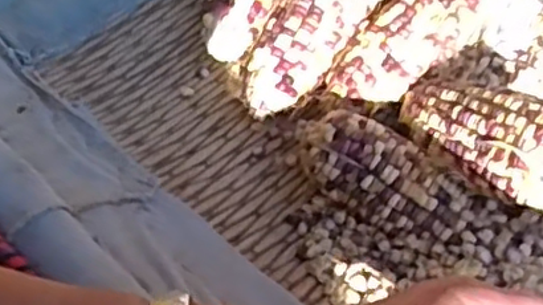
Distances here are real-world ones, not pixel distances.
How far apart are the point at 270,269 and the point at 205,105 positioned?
0.384 feet

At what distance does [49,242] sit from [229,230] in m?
0.107

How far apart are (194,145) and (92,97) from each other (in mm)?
68

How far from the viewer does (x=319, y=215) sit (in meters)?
0.436

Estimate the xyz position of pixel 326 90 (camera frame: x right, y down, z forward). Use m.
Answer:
(0.032, -0.036, 0.451)

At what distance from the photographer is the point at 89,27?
0.473 metres

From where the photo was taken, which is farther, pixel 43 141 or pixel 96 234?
pixel 43 141

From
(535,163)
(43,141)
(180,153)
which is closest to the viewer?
(535,163)

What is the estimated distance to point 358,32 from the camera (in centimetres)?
45.9

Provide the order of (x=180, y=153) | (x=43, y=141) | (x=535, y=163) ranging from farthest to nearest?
(x=180, y=153), (x=43, y=141), (x=535, y=163)

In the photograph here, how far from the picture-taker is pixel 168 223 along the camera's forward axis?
0.397 meters

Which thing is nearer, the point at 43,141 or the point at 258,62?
the point at 43,141

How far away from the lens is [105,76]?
0.461m

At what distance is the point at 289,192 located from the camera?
0.450m

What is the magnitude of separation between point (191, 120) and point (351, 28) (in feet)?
0.366

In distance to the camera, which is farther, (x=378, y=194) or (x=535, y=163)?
(x=378, y=194)

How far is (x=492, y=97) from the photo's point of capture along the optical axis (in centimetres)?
39.8

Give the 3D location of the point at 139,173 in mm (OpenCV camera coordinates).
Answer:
(-74, 12, 419)

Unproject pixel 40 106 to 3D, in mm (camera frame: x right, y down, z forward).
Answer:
(-133, -26, 426)

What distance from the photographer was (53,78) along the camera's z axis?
1.466 feet

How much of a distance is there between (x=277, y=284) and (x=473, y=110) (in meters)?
0.135

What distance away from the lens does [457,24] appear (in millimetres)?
452

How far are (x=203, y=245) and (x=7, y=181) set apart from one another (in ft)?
0.345
